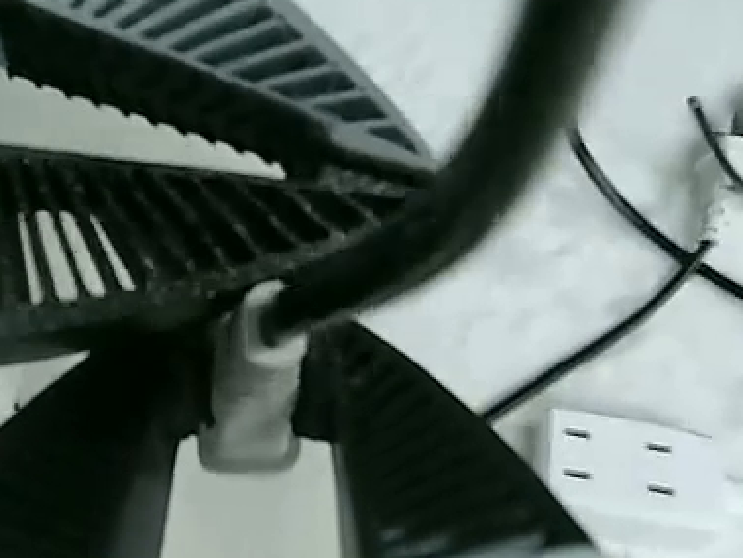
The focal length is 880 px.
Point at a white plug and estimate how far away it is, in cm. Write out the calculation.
Pixel: (246, 368)
Edges: (212, 374), (300, 381)
Size in the image = √((300 - 212)² + (381 - 374)²) = 88 px
Real size ≈ 1.2 cm
Distance = focal length × real size / size in the image = 880 × 1.2 / 88 = 12.0 cm
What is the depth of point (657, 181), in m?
0.333
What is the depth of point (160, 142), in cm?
36.2
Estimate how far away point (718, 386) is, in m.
0.281
